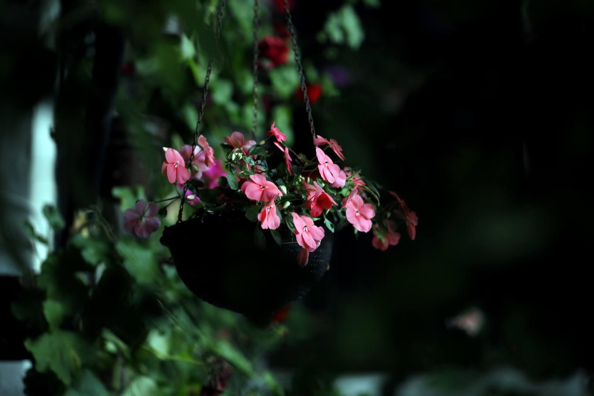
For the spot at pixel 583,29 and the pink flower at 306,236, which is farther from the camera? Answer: The pink flower at 306,236.
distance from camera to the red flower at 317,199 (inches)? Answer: 54 in.
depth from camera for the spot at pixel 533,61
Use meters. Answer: 0.71 m.
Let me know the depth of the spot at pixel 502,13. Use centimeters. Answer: 71 cm.
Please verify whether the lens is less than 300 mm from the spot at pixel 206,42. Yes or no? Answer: No.
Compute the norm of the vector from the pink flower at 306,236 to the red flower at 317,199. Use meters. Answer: 0.07 m.
